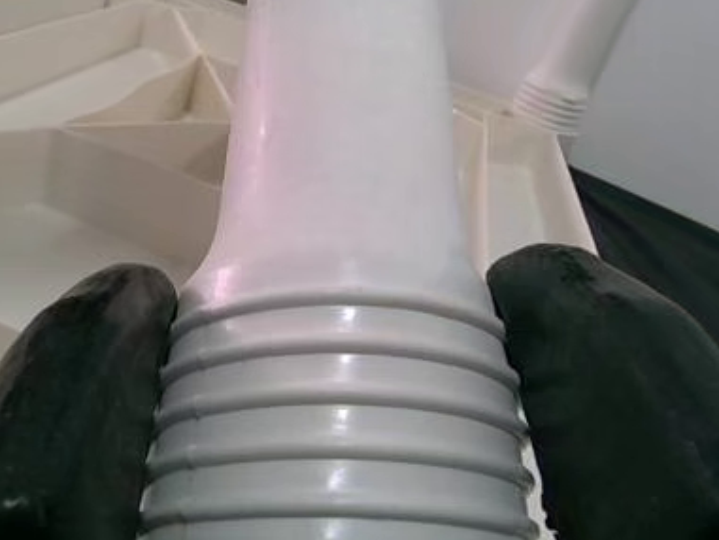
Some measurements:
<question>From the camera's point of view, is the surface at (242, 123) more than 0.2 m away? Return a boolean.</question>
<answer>False</answer>
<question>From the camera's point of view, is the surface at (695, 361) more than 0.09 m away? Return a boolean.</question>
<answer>False</answer>
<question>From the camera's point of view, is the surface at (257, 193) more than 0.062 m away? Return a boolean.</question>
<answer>True</answer>
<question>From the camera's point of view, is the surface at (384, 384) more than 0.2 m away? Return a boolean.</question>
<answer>False</answer>
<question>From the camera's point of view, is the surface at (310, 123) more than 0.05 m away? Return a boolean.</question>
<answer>True</answer>
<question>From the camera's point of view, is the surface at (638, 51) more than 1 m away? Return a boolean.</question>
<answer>False</answer>
